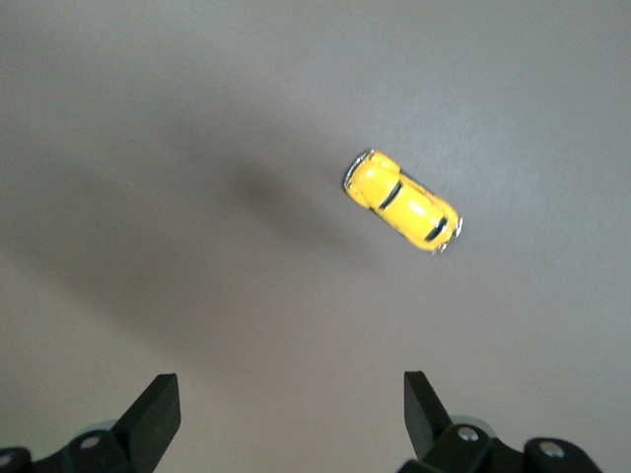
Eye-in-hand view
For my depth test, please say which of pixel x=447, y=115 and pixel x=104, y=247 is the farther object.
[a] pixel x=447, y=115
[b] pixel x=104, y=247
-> b
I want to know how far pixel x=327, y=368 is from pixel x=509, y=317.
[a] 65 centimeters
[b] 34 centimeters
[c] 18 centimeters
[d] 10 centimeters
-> c
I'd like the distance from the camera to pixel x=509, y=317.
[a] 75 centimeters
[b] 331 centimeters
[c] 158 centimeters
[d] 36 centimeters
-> d
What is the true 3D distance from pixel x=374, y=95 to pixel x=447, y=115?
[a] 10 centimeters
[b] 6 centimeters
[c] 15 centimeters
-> b
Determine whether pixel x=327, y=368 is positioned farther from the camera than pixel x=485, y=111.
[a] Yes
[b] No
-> a
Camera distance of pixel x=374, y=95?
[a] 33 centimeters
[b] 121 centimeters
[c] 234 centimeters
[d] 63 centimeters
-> a
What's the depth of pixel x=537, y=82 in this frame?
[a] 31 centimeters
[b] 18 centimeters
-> a
